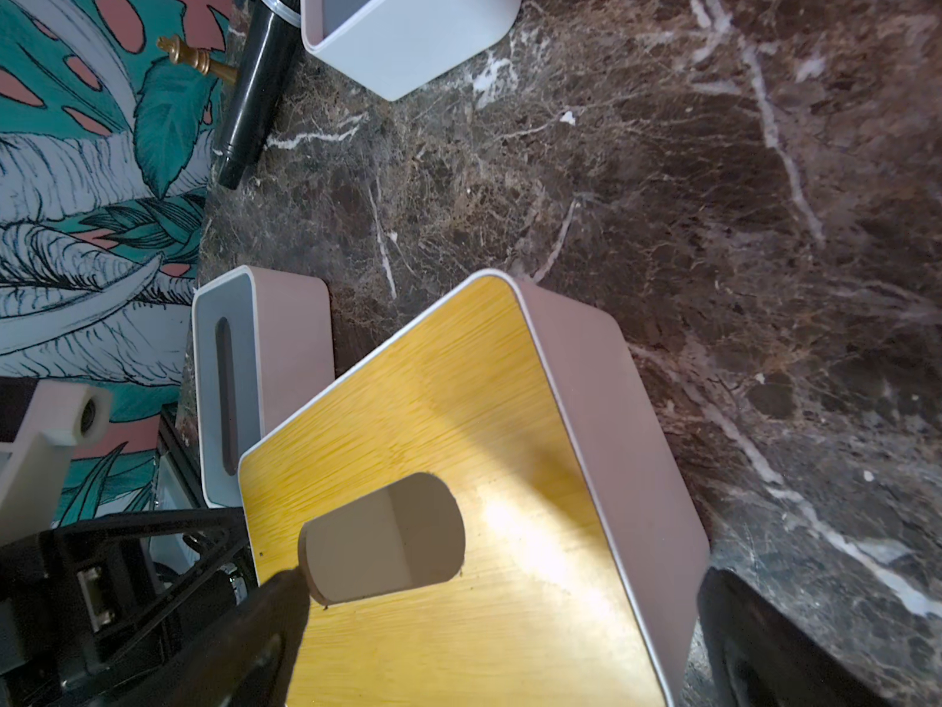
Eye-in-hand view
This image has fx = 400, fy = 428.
To get my fingers lined up with the bamboo-lidded tissue box at pixel (x=471, y=494), which way and how far do I move sideways?
Answer: 1.0 cm to the left.
side-to-side offset of the black cylinder at pixel (x=275, y=38) from fingertips
Answer: 18.7 cm to the left.
Determine if the end effector, advanced 8 cm along its pointing direction, would still be short of the bamboo-lidded tissue box at pixel (x=471, y=494). (yes/no)
Answer: No.
What depth would a depth sensor at the camera report for the black cylinder at pixel (x=275, y=38)?
Answer: 32.4 cm.
To point my fingers straight at the black cylinder at pixel (x=275, y=38), up or down in my image?
Answer: Up.
